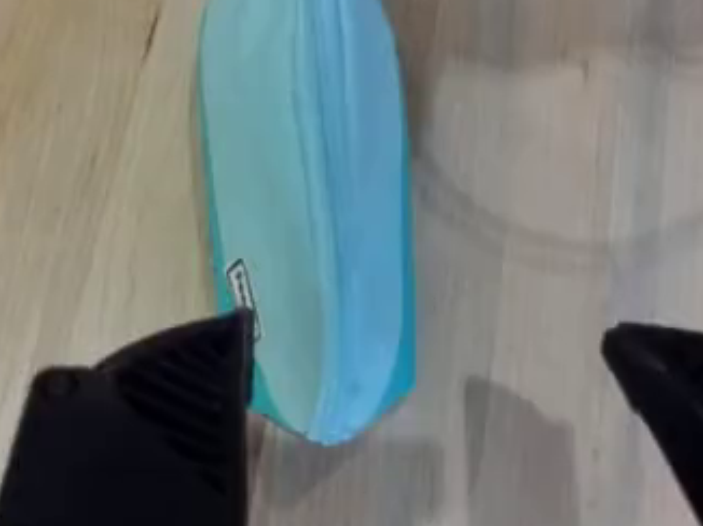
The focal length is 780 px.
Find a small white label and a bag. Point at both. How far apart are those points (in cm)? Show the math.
Small white label: pixel (240, 281), depth ≈ 30.9 cm
Bag: pixel (300, 100), depth ≈ 28.1 cm
Offset across the image ≈ 6.8 cm
Depth offset = 30.9 - 28.1 = 2.8 cm
Straight-line distance = √(offset across the image² + depth offset²) = √(6.8² + 2.8²) = 7.4 cm
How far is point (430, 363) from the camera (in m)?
0.340
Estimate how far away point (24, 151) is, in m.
0.371
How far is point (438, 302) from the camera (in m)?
0.350
